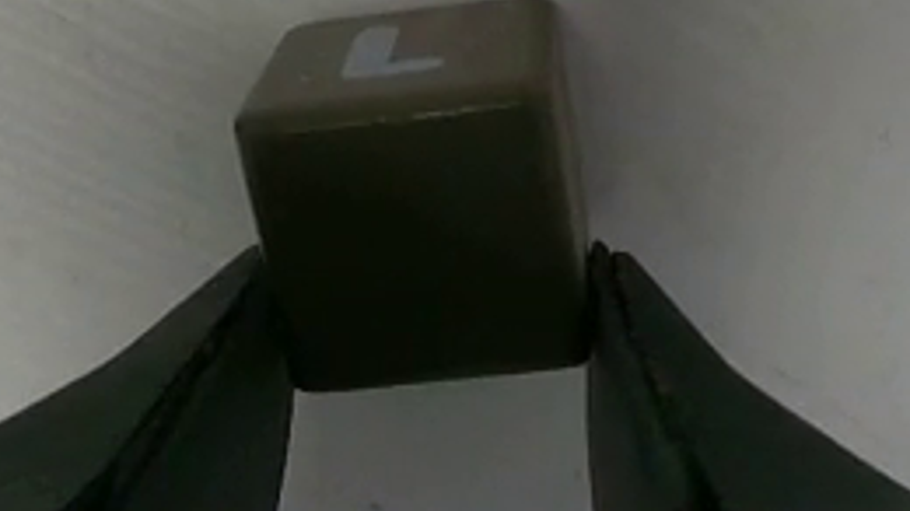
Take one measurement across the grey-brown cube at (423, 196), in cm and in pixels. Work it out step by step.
Physical size ≈ 2.9 cm
Edges: (257, 218), (577, 176)
Apparent size = sqrt((577 - 257)^2 + (218 - 176)^2) = 323 px
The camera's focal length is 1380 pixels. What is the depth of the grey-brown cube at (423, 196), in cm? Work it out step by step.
Distance = focal length * physical size / apparent size = 1380 * 2.9 / 323 = 12.4 cm
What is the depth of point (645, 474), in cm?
9.3
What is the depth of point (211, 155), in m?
0.155
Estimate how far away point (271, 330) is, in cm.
12.8
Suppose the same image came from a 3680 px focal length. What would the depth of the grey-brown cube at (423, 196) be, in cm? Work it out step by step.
Distance = focal length * physical size / apparent size = 3680 * 2.9 / 323 = 33.0 cm
